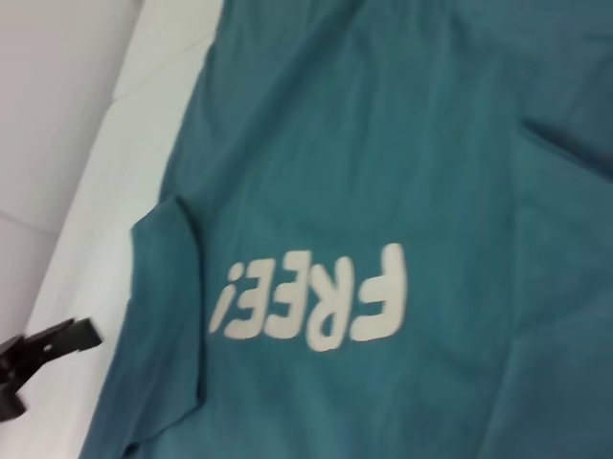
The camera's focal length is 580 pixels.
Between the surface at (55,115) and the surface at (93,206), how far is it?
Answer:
about 24.7 cm
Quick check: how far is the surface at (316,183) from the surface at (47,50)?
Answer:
about 72.4 cm
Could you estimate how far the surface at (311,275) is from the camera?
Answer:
about 34.1 cm
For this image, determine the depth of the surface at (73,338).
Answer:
about 48.0 cm
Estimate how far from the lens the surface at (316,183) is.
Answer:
about 37.0 cm
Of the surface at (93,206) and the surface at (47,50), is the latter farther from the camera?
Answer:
yes
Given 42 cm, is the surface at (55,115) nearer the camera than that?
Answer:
no
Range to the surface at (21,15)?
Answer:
about 88.2 cm
